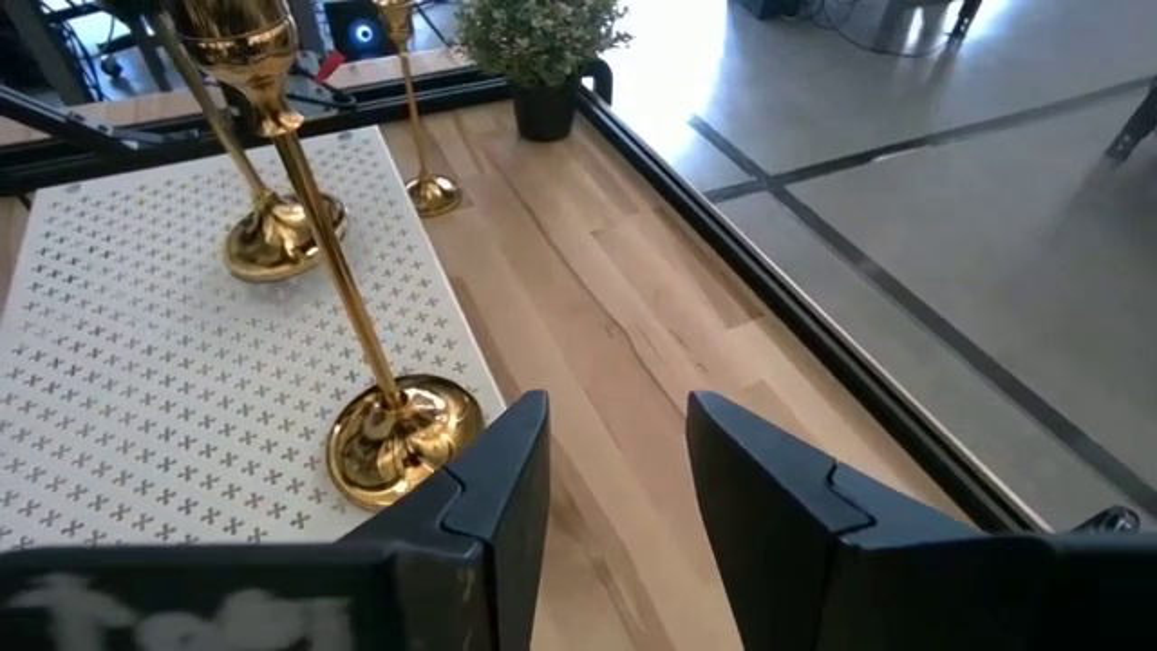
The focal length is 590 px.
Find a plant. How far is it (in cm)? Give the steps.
Pixel: (532, 38)
Edges: (461, 43), (622, 43)
Apparent size = 622 − 461 = 161 px
True size ≈ 16.1 cm
Distance from the camera = focal length × true size / apparent size = 590 × 16.1 / 161 = 59.0 cm
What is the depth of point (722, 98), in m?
2.500
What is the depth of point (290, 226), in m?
0.306
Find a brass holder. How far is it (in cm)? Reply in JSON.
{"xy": [407, 424], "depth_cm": 23.7}
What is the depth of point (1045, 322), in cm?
164.3
